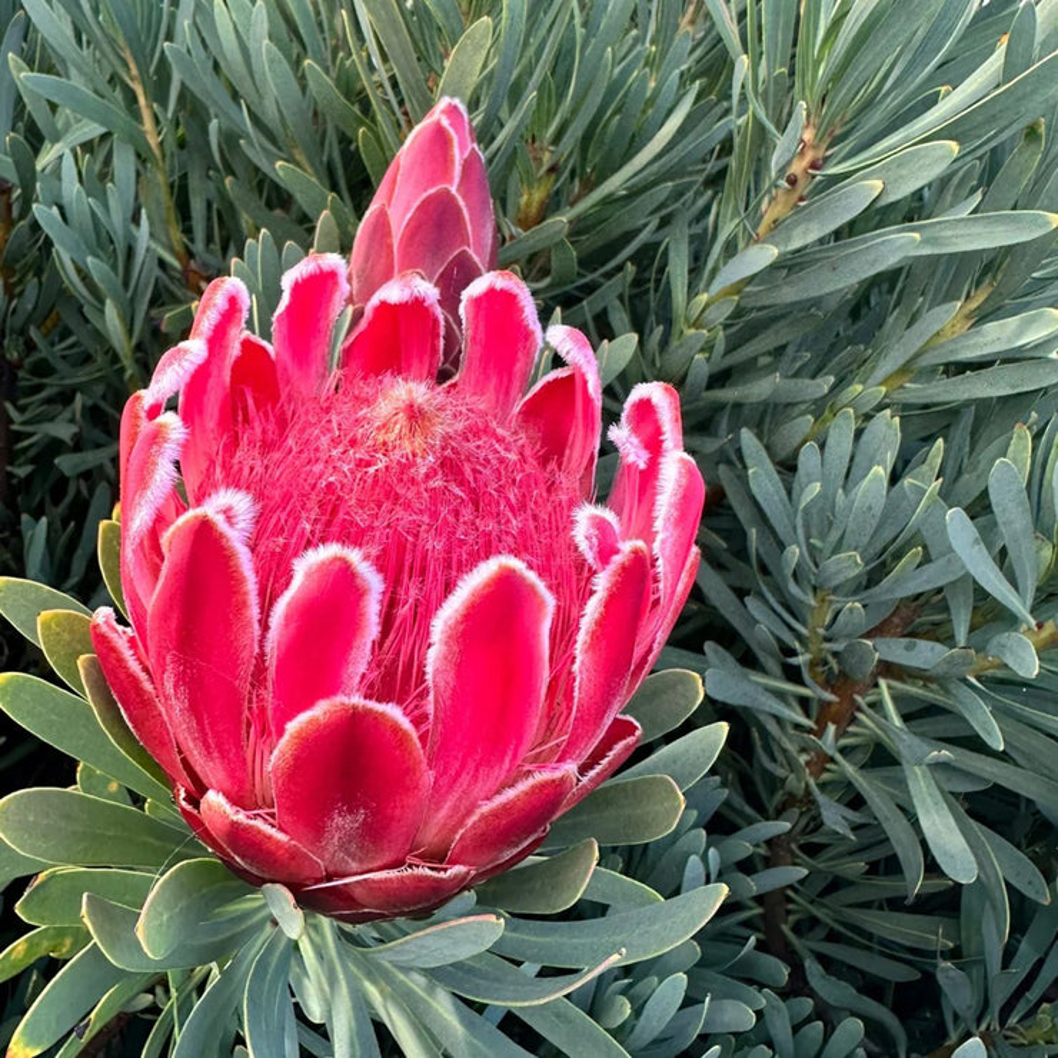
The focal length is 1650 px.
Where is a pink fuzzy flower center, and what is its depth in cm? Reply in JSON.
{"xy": [406, 506], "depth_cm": 26.5}
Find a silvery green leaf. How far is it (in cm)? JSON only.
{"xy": [611, 931], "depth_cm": 26.8}
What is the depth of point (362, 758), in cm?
23.2
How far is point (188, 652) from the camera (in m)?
0.237
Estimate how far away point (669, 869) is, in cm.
32.6
